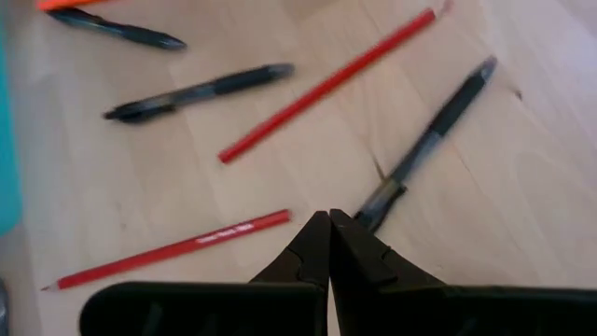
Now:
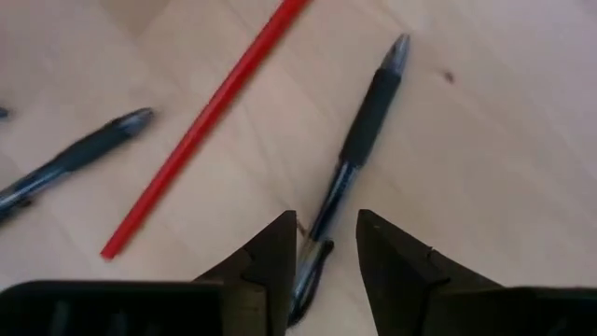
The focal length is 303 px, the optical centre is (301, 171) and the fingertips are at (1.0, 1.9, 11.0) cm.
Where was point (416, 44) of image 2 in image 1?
[499, 66]
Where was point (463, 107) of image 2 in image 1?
[525, 117]
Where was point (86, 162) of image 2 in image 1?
[231, 91]
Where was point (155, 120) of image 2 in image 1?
[291, 75]
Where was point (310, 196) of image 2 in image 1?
[394, 152]
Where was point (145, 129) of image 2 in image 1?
[282, 79]
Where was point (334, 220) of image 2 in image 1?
[410, 172]
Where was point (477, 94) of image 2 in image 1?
[537, 111]
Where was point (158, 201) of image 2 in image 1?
[271, 132]
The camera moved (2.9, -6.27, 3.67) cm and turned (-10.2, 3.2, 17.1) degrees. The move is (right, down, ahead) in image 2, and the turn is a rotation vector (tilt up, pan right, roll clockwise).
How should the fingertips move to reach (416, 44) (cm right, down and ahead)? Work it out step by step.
Same point in image 1: (499, 66)
Lens distortion: small
With the camera's turn undone = (499, 66) rotated by (10.2, -3.2, -17.1) degrees = (444, -51)
Parallax in y = -51 - 44 = -95 px
Pixels from centre = -51 - 171 = -222 px
Depth = (focal length * move down - pixels from centre * move ahead) / parallax = (303 * (-6.27) - (-222) * 3.67) / (-95) = (-1899.81 - (-814.74)) / (-95) = -1085.07 / (-95) = 11.4 cm
Right of the camera = (x - centre x) * depth / focal length = (416 - 301) * 11.4 / 303 = 4.3 cm
Down from the camera = (y - centre y) * depth / focal length = (44 - 171) * 11.4 / 303 = -4.8 cm
Offset = (right, down, depth) - fingertips = (4.3, -4.8, 11.4) - (1.0, 1.9, 11.0) = (3.3, -6.7, 0.4) cm
If I closed now, would that point be between the fingertips? no
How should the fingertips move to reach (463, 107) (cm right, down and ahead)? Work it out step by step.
Same point in image 1: (525, 117)
Lens distortion: small
With the camera's turn undone = (525, 117) rotated by (10.2, -3.2, -17.1) degrees = (480, -2)
Parallax in y = -2 - 107 = -109 px
Pixels from centre = -2 - 171 = -173 px
Depth = (focal length * move down - pixels from centre * move ahead) / parallax = (303 * (-6.27) - (-173) * 3.67) / (-109) = (-1899.81 - (-634.91)) / (-109) = -1264.9 / (-109) = 11.6 cm
Right of the camera = (x - centre x) * depth / focal length = (463 - 301) * 11.6 / 303 = 6.2 cm
Down from the camera = (y - centre y) * depth / focal length = (107 - 171) * 11.6 / 303 = -2.5 cm
Offset = (right, down, depth) - fingertips = (6.2, -2.5, 11.6) - (1.0, 1.9, 11.0) = (5.2, -4.4, 0.6) cm
If I closed now, would that point be between the fingertips? no
